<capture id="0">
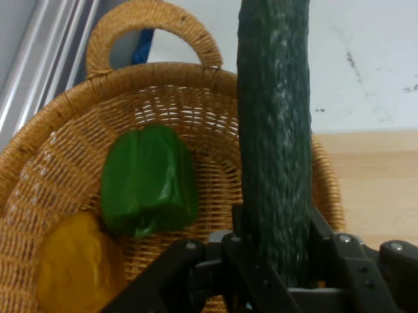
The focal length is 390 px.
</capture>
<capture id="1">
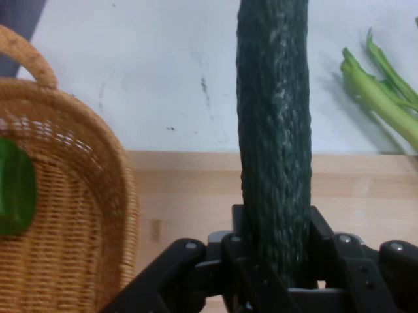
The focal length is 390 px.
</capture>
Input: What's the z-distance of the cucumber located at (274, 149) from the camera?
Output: The z-distance from the camera to the cucumber located at (274, 149) is 145 millimetres.
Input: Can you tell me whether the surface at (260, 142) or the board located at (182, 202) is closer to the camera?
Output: Out of the surface at (260, 142) and the board located at (182, 202), closest to the camera is the surface at (260, 142).
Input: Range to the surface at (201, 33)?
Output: Seen from the camera, the surface at (201, 33) lies at a depth of 463 millimetres.
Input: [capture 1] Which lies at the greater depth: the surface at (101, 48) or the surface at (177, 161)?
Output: Between the surface at (101, 48) and the surface at (177, 161), the one lying at greater depth is the surface at (101, 48).
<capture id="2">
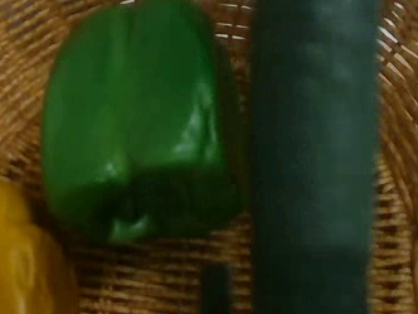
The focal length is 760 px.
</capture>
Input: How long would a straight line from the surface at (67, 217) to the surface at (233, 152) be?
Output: Taking depth into account, the surface at (67, 217) and the surface at (233, 152) are 57 millimetres apart.
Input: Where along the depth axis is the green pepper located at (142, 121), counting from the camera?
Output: Along the camera's viewing axis, the green pepper located at (142, 121) is 236 millimetres out.
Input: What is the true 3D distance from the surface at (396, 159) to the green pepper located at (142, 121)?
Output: As the crow flies, the surface at (396, 159) to the green pepper located at (142, 121) is 101 millimetres.
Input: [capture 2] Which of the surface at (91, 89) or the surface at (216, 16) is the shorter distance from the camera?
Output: Looking at the surface at (91, 89) and the surface at (216, 16), the camera sits closer to the surface at (91, 89).
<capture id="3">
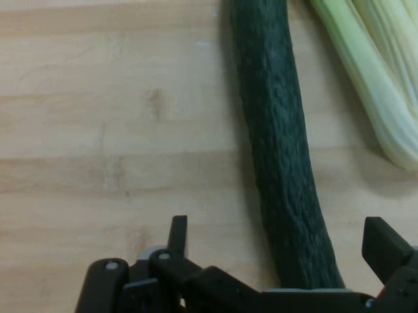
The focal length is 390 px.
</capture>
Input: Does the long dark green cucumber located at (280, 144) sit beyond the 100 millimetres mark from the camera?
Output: Yes.
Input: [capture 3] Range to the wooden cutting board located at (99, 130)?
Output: The z-distance from the camera to the wooden cutting board located at (99, 130) is 281 millimetres.
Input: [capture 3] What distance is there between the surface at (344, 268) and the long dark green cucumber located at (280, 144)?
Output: A straight line from the surface at (344, 268) to the long dark green cucumber located at (280, 144) would be 88 millimetres long.
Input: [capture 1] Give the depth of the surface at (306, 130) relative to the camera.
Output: From where the picture was taken, the surface at (306, 130) is about 152 millimetres away.
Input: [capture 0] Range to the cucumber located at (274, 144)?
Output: From the lens, the cucumber located at (274, 144) is about 145 millimetres away.
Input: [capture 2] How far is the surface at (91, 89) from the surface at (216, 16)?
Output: From the surface at (91, 89) to the surface at (216, 16) it is 84 millimetres.
